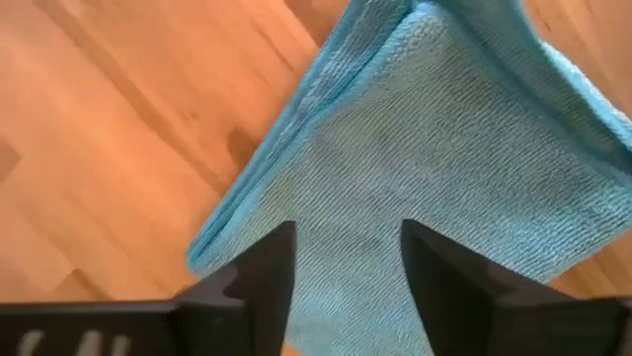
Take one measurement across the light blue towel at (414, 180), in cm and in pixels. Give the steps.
Actual size ≈ 16.4 cm
Edges: (297, 90), (544, 280)
Apparent size = √((544 - 297)² + (280 - 90)²) = 312 px
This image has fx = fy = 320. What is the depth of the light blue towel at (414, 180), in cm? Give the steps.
Depth = focal length · actual size / apparent size = 320 · 16.4 / 312 = 16.8 cm
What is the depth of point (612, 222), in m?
0.155
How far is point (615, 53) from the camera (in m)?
0.135
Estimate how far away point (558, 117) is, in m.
0.145
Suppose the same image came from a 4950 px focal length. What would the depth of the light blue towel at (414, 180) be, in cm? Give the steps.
Depth = focal length · actual size / apparent size = 4950 · 16.4 / 312 = 260.2 cm
